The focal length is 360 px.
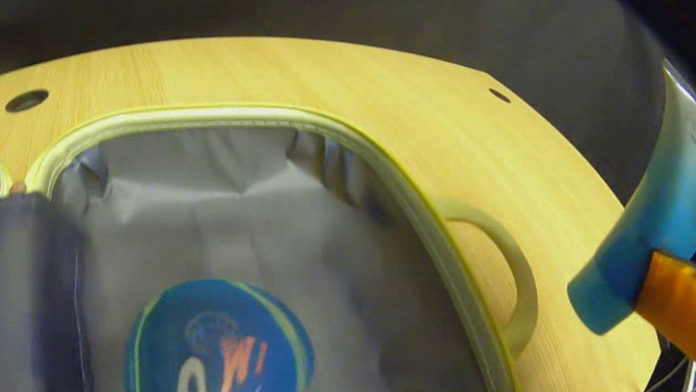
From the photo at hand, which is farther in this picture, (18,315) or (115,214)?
(115,214)

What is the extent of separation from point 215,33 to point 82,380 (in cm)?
59.5

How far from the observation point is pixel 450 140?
0.516m

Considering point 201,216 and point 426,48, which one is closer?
point 201,216

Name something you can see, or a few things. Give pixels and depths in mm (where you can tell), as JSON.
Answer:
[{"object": "tube", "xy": [663, 218]}, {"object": "curved handle", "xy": [524, 276]}, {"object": "wooden table", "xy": [288, 85], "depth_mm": 475}]

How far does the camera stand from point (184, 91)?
400 mm

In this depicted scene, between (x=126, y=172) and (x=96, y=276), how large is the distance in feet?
0.318

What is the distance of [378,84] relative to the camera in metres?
0.571

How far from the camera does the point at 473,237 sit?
361 mm

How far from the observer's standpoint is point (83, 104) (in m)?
0.334

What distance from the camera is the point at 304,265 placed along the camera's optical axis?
0.251m

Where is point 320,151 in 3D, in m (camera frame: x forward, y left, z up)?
(0.289, 0.021, 0.041)

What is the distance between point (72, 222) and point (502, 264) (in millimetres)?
395

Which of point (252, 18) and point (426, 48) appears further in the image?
point (426, 48)

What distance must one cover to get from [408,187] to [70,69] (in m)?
0.495

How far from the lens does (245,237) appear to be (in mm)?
253

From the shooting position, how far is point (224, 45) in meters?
0.517

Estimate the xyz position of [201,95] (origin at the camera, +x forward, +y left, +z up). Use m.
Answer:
(0.403, 0.168, 0.151)
